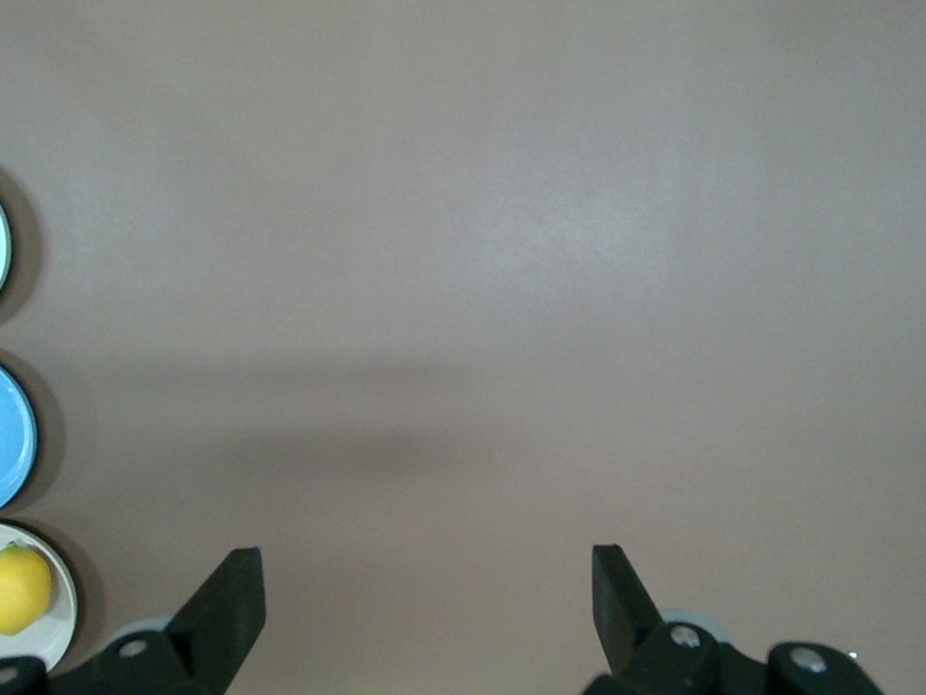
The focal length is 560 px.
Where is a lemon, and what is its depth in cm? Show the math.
Location: (22, 587)
Opposite edges: (26, 548), (26, 626)
Span in pixels = 626 − 548 = 78 px
Real span ≈ 7.9 cm
Depth = focal length × real span / span in pixels = 560 × 7.9 / 78 = 56.7 cm
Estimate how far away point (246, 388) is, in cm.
59.9
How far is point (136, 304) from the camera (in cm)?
59.1
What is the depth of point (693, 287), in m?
0.576
